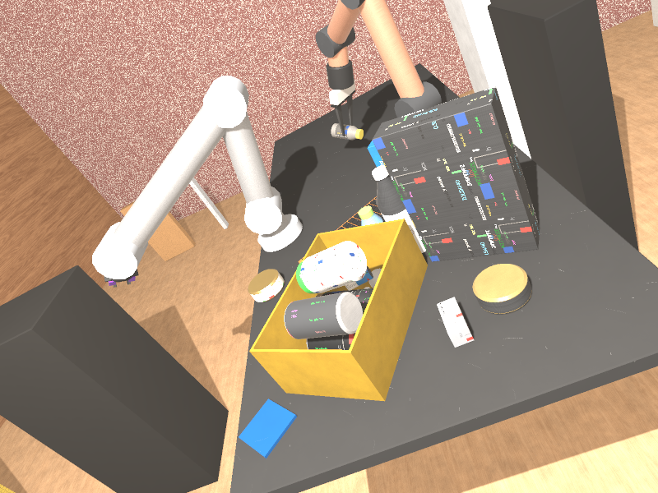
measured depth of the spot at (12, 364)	150.0 centimeters
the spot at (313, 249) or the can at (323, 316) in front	the can at (323, 316)
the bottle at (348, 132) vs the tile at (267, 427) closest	the tile
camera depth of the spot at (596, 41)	132.1 centimeters
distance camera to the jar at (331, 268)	75.5 centimeters
